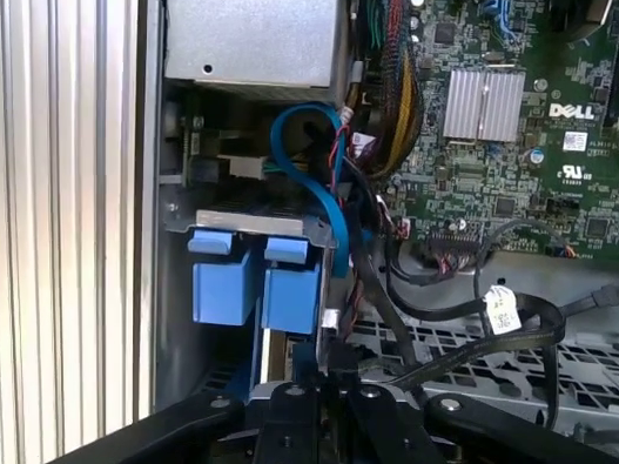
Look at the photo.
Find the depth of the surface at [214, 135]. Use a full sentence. The surface at [214, 135] appears at a camera distance of 8.4in.
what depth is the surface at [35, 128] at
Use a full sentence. The distance from the camera to the surface at [35, 128] is 13.9in.
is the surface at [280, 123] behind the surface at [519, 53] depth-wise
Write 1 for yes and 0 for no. 0
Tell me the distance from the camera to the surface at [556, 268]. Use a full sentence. The distance between the lens and the surface at [556, 268] is 12.6in.
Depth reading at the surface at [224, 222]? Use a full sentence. The z-distance from the camera to the surface at [224, 222] is 7.4in.
